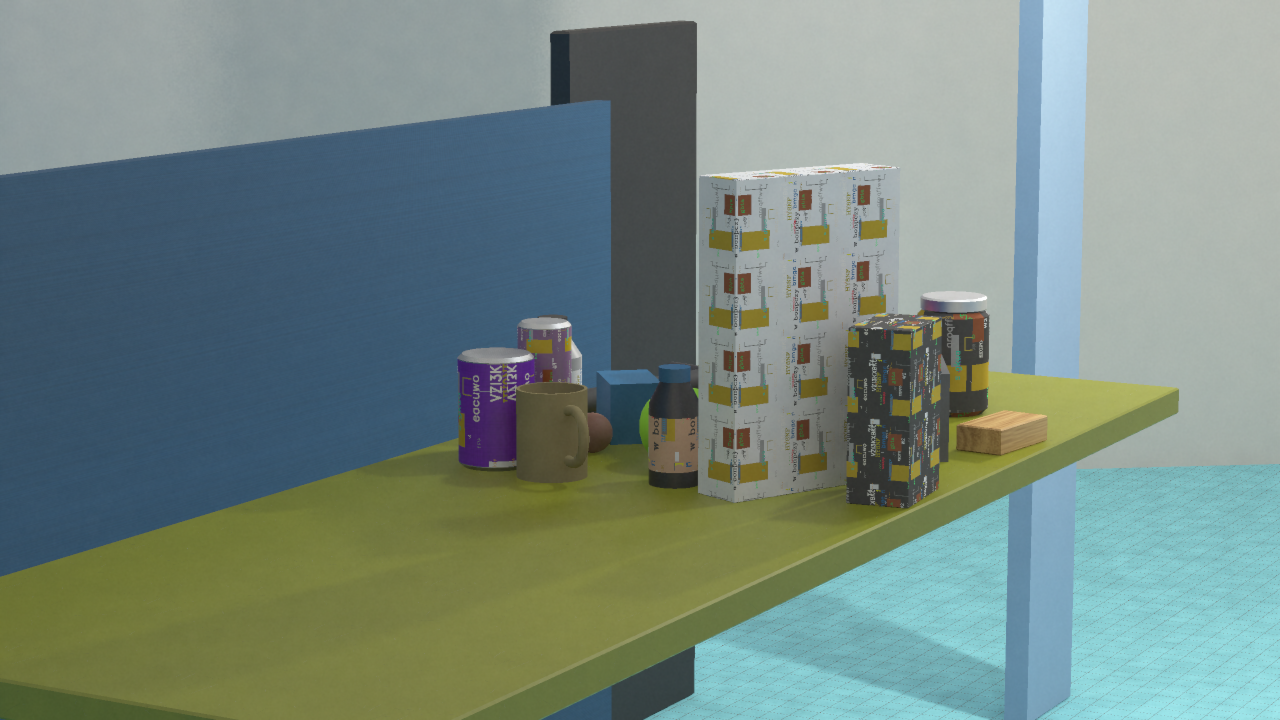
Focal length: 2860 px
What distance separates pixel (606, 422) from the camera? Reply in plain English.
Answer:
I'd say 2.82m.
In the actual world, the bottle @ (673, 430) is how far from the can @ (490, 406)? Reply in plain English.
Answer:
Roughly 0.19m.
i need the depth for pixel (890, 17)
Reply in plain English.
Answer:
I'd estimate 6.37m.
What depth does the camera see the bottle @ (673, 430) at? Reply in plain English.
Answer:
I'd estimate 2.66m.
What distance is the can @ (490, 406) from the camera at? Reply in plain English.
Answer:
Around 2.73m.
